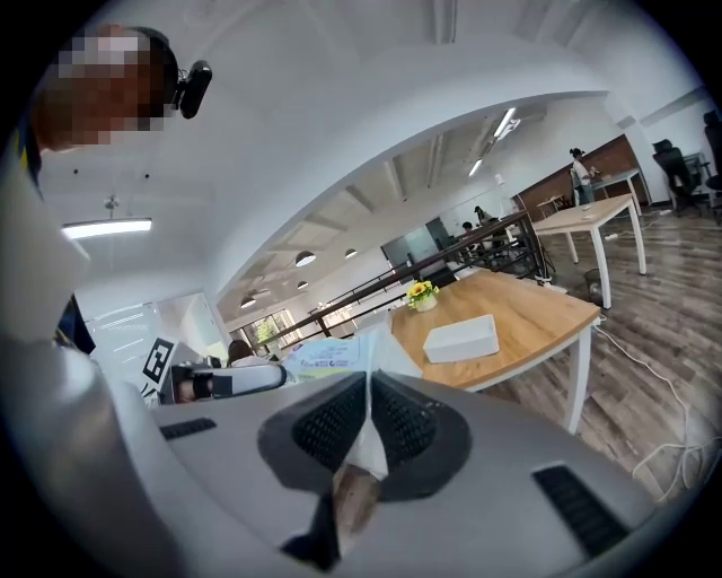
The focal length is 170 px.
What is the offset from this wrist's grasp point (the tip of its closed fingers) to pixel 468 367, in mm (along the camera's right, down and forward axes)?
(284, 166, 288)

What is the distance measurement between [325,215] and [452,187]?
5.037m

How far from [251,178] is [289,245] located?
369.8 cm

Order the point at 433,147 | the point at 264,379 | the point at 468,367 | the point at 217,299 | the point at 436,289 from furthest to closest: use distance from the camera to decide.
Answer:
1. the point at 433,147
2. the point at 217,299
3. the point at 436,289
4. the point at 468,367
5. the point at 264,379

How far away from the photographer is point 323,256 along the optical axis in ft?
23.228

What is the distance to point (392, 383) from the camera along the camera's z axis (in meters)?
0.087

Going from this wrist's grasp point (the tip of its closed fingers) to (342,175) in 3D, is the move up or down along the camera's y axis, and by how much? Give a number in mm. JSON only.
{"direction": "up", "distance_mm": 1229}

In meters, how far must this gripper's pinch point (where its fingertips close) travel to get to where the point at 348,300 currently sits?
1.789

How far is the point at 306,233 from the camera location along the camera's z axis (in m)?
5.504

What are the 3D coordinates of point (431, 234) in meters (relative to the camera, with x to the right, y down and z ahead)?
(2.688, -2.177, 6.624)

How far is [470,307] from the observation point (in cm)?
70.0

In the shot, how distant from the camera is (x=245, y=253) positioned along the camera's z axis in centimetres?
217.6

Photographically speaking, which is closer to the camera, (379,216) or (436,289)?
(436,289)

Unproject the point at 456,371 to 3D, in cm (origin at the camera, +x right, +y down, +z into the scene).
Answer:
(24.6, 23.4, 40.6)

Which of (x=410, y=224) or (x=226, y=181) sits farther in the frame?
(x=410, y=224)

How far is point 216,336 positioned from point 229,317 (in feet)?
10.170

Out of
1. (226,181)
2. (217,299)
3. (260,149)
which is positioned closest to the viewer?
(260,149)

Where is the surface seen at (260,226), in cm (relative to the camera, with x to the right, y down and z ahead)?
(-145.8, -82.6, 202.6)

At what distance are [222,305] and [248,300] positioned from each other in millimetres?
1158

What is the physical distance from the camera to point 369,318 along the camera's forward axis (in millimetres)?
1130

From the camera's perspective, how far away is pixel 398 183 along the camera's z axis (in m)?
5.217

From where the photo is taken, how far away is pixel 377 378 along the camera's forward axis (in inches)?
3.78

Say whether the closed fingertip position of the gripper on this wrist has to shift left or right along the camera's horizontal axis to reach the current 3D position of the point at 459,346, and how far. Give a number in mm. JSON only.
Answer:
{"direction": "right", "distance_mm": 267}

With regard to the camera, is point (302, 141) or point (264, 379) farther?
point (302, 141)

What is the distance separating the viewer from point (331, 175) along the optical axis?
1.636 m

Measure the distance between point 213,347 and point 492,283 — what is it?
4090mm

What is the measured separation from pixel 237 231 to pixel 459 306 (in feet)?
9.790
